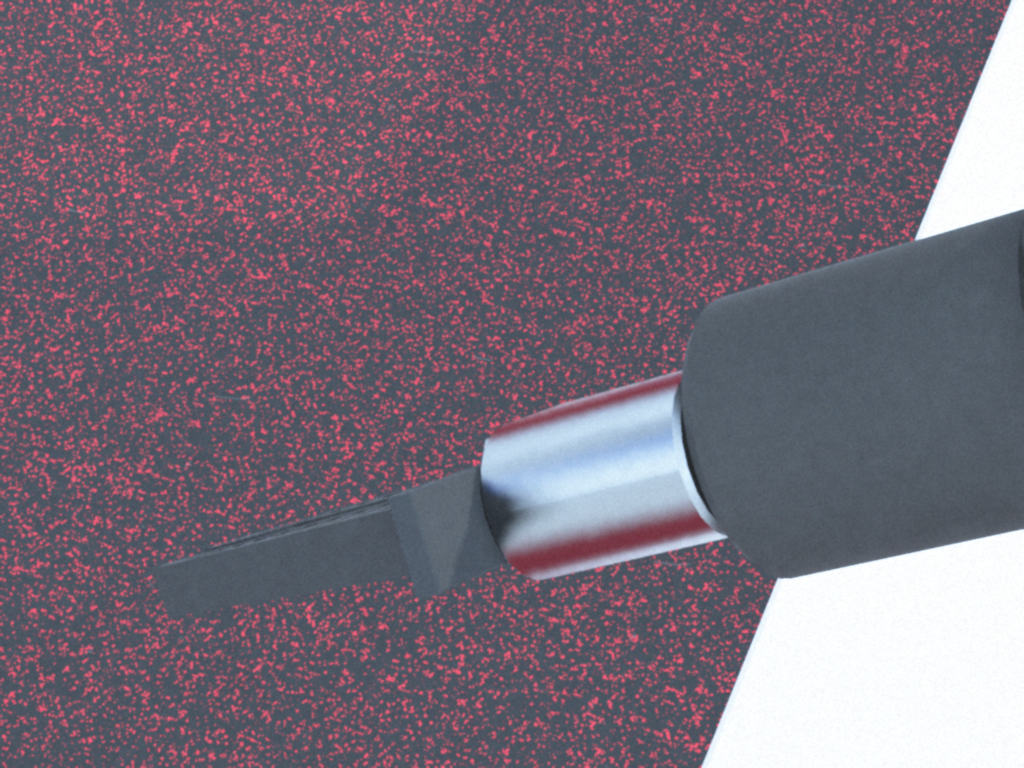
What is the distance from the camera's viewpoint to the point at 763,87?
5.034ft

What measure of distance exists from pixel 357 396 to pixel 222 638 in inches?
7.58

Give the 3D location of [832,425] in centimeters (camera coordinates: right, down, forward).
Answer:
(5.8, 0.8, 38.1)

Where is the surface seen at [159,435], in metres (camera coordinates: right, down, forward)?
(-0.237, 0.035, 1.407)

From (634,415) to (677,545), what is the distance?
2.8cm

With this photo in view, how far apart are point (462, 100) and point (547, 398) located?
0.259 metres

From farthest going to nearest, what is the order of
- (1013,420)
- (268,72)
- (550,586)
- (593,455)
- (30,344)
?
(268,72) > (30,344) > (550,586) > (593,455) > (1013,420)

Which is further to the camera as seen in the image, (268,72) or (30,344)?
(268,72)

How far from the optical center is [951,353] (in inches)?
14.53

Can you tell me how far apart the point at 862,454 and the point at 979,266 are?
0.130 feet

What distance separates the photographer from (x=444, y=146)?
151.7 centimetres

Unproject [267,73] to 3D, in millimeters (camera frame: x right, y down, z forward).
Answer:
(-182, -231, 1554)

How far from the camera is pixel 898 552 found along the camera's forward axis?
39.8 cm

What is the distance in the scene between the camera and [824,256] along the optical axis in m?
1.461

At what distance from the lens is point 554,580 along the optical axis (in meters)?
1.346

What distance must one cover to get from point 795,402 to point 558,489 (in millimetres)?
53

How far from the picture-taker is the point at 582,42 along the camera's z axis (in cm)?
156.0

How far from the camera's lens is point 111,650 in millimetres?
1331

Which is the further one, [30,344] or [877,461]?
[30,344]

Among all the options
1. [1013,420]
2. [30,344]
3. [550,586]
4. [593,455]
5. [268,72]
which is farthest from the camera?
[268,72]

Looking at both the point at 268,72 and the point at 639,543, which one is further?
the point at 268,72

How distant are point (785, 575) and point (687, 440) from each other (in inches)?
1.38

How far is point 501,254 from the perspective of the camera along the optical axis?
4.821ft
